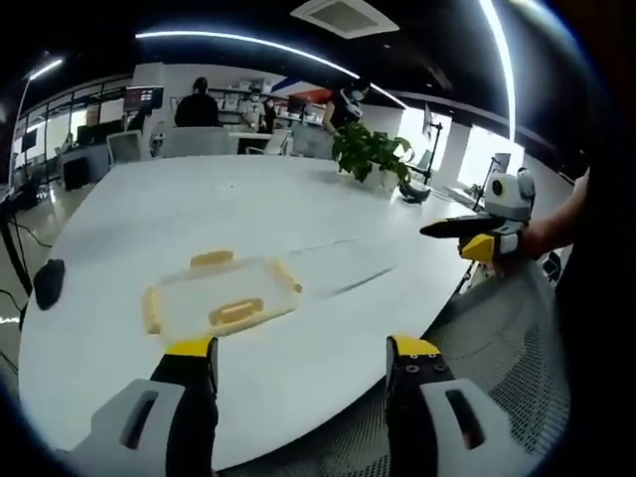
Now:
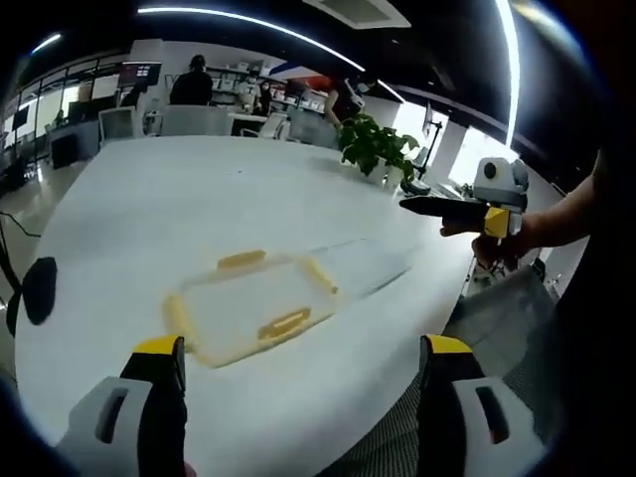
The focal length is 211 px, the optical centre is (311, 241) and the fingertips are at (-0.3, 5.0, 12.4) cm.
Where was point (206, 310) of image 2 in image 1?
[175, 301]
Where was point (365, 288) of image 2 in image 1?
[334, 288]
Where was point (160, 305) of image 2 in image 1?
[141, 298]
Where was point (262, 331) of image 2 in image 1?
[213, 317]
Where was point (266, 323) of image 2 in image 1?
[215, 309]
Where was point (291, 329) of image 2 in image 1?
[244, 318]
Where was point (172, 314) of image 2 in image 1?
[148, 305]
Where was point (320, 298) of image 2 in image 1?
[282, 295]
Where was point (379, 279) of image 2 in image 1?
[351, 280]
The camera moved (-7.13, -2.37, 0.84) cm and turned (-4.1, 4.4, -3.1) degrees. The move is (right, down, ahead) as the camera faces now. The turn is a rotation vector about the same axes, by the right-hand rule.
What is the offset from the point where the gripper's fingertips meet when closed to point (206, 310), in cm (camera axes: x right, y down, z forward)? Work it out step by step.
Match in image 1: (175, 301)
Lens distortion: too large to triangulate
Estimated depth ~ 19.2 cm
Right of the camera ~ -11.0 cm
Down from the camera ~ 7.2 cm
Offset = (right, down, depth) - fingertips = (-11.0, 7.2, 19.2) - (-0.3, 5.0, 12.4) = (-10.7, 2.2, 6.8) cm
Would closing now pinch that exact spot? no
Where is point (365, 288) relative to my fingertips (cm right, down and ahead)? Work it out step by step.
Match in image 1: (334, 288)
Lens distortion: small
With the camera's turn undone = (334, 288) rotated by (4.1, -4.4, 3.1) degrees = (315, 273)
Parallax in x = 315 - 365 = -50 px
Pixels from centre = 315 - 311 = 4 px
Depth = (focal length * move right - pixels from centre * move ahead) / parallax = (211 * (-7.13) - 4 * 0.84) / (-50) = (-1504.43 - 3.36) / (-50) = -1507.79 / (-50) = 30.2 cm
Right of the camera ~ 8.1 cm
Down from the camera ~ 7.1 cm
Offset = (right, down, depth) - fingertips = (8.1, 7.1, 30.2) - (-0.3, 5.0, 12.4) = (8.4, 2.1, 17.8) cm
Would closing now pinch that exact spot? no
